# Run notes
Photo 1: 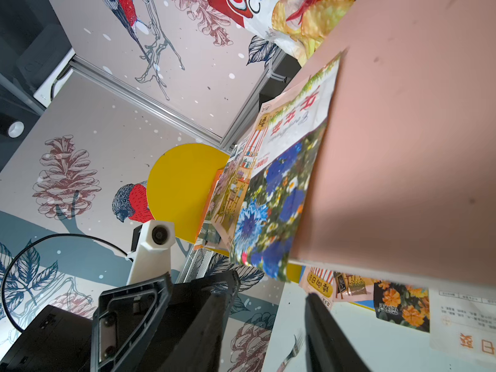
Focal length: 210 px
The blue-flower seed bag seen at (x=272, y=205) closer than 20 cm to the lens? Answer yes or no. Yes.
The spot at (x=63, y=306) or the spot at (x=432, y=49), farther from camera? The spot at (x=63, y=306).
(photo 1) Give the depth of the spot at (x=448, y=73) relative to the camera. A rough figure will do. 6 cm.
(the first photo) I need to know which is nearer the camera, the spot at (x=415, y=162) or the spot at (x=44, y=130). The spot at (x=415, y=162).
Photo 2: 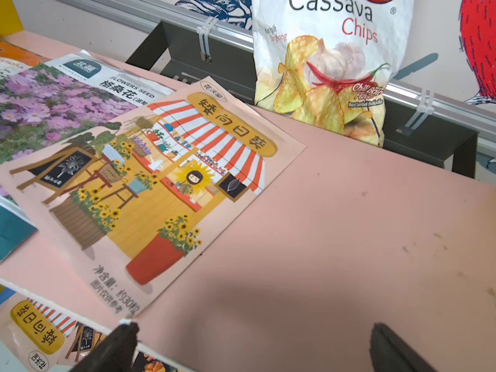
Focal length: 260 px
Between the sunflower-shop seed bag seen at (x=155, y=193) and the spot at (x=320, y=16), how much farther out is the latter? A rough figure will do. 7 cm.
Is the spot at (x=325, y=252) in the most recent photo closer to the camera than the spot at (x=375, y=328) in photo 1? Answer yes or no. Yes.
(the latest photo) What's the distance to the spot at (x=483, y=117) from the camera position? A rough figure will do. 28 cm.
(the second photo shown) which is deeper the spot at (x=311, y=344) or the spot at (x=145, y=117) The spot at (x=145, y=117).
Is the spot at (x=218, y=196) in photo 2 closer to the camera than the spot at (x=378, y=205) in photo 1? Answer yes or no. No.
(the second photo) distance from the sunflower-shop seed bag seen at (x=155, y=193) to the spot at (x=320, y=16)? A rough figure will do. 20 cm.
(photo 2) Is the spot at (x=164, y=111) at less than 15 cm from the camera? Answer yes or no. No.
